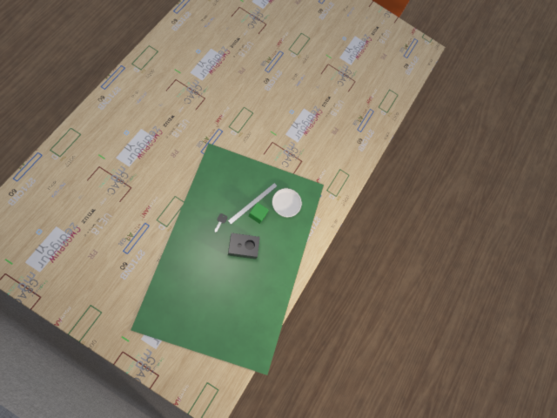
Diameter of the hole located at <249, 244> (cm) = 3.0 centimetres
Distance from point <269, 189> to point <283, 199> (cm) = 5.4 centimetres
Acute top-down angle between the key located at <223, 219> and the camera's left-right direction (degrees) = 65 degrees
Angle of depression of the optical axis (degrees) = 71 degrees
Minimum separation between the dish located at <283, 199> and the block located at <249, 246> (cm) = 9.8 centimetres
